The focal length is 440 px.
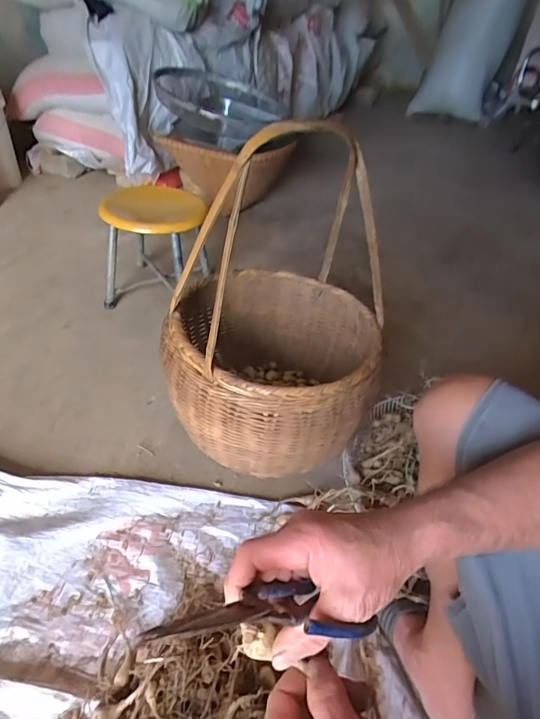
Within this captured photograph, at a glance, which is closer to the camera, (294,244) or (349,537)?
(349,537)

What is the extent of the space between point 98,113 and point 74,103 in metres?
0.097

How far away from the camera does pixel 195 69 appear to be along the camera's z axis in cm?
193.4

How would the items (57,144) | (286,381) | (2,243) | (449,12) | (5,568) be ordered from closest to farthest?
(5,568)
(286,381)
(2,243)
(57,144)
(449,12)

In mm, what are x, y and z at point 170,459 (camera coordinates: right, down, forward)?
(-204, 206, 898)

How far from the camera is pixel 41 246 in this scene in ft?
4.967

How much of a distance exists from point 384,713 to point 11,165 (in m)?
2.340

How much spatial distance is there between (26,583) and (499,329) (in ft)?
4.558

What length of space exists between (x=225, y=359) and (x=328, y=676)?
80.5 centimetres

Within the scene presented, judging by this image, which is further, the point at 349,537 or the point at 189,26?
the point at 189,26

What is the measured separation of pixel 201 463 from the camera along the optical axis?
35.06 inches

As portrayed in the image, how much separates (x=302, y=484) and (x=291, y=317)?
37.3 cm

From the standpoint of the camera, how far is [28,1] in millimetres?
1960

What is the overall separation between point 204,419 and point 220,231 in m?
1.073

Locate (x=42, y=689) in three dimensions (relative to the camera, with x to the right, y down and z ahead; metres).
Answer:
(-0.301, 0.437, 0.578)

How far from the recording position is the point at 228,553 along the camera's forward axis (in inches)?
29.69

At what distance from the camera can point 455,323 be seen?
1.400 m

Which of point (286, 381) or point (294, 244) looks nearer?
point (286, 381)

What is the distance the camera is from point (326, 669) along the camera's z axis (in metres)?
0.284

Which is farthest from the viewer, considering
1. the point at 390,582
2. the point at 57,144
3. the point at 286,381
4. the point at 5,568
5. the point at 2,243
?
the point at 57,144

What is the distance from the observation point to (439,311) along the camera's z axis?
4.651ft

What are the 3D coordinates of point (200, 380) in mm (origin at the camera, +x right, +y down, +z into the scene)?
(-107, 33, 679)

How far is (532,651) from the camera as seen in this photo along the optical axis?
372mm
